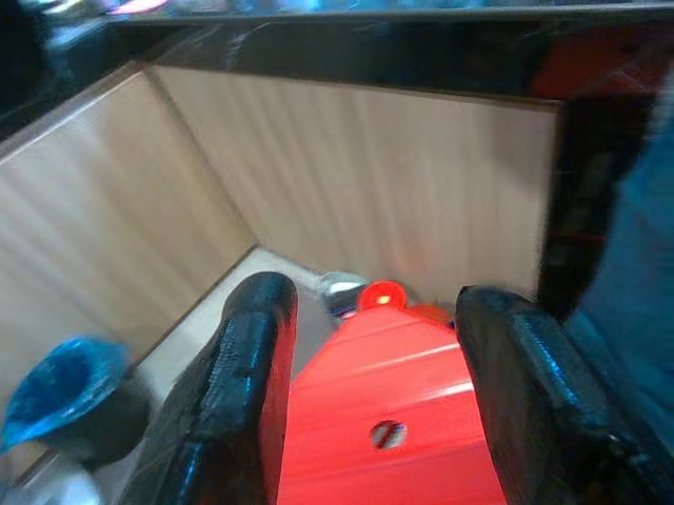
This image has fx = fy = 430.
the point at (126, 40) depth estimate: 0.923 m
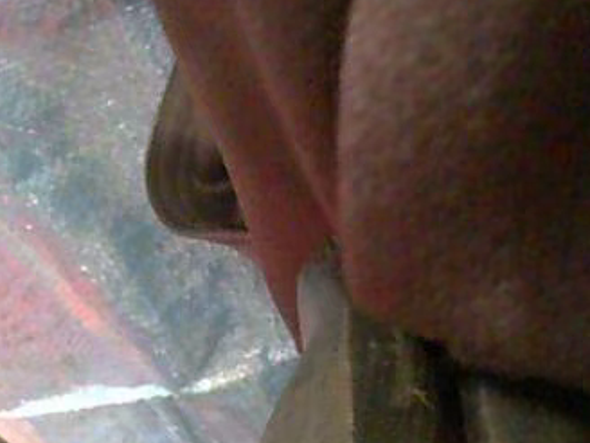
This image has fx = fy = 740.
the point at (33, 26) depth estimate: 0.226 m
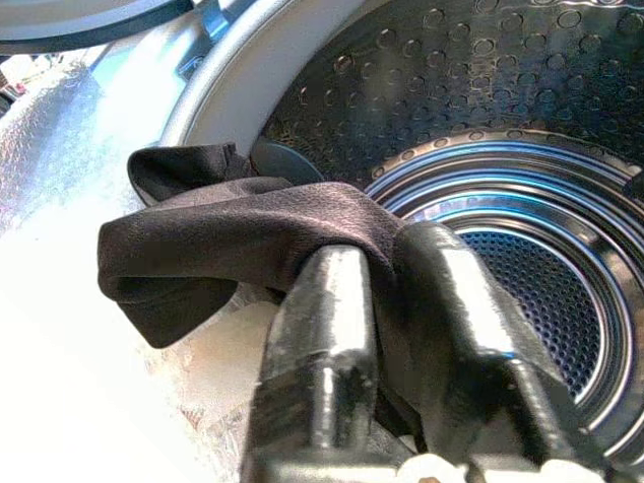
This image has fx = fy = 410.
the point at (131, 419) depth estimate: 0.174 m
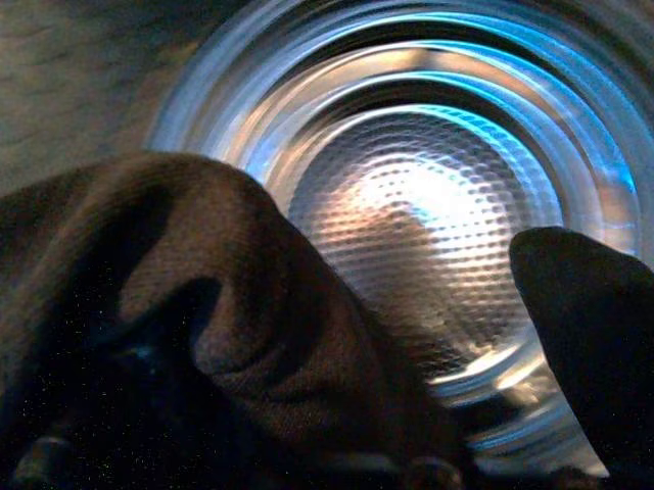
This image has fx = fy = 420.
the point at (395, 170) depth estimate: 0.456 m
